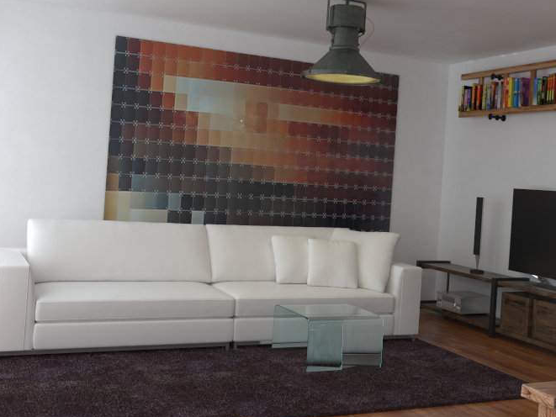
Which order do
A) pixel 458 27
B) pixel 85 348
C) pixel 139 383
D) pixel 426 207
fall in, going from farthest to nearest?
pixel 426 207 > pixel 458 27 > pixel 85 348 > pixel 139 383

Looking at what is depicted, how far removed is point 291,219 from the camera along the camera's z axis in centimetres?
694

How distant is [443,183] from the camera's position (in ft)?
24.8

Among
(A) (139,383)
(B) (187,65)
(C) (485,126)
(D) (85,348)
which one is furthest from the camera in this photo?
(C) (485,126)

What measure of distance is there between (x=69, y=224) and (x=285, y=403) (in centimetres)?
228

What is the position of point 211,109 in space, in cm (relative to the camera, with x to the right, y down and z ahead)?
(-58, -87, 657)

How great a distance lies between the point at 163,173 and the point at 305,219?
1.41 metres

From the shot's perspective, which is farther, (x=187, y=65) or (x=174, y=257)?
(x=187, y=65)

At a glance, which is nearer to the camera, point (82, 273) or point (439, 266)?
point (82, 273)

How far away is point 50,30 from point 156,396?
3.30 metres

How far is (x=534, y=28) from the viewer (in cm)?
556

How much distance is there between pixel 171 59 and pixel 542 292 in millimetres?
3604

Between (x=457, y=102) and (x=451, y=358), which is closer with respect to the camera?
(x=451, y=358)

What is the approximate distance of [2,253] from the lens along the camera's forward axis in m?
5.20

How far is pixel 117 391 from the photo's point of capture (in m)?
4.17

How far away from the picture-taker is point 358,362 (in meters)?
4.90

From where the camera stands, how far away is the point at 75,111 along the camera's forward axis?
20.1 feet

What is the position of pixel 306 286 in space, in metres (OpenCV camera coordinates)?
(0.22, 0.60, 5.79)

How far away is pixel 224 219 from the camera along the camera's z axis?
668 cm

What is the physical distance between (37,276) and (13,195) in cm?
104

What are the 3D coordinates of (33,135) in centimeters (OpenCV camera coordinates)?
(-194, -58, 602)

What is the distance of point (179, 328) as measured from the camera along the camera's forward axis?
5.09 metres

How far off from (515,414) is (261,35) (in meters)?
4.01
